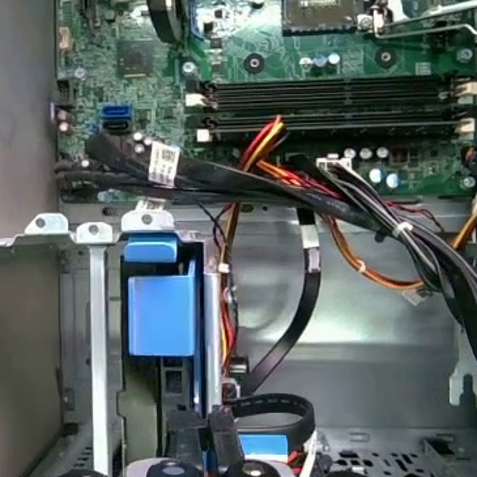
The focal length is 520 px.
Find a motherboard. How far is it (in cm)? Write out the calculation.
Pixel: (208, 22)
Opposite edges: (58, 50), (476, 54)
Size in the image = sqrt((476 - 58)^2 + (54 - 50)^2) = 418 px
Actual size ≈ 24.2 cm
Depth = focal length * actual size / size in the image = 520 * 24.2 / 418 = 30.1 cm
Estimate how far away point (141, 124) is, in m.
0.31
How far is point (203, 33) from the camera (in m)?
0.31
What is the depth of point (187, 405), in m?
0.17
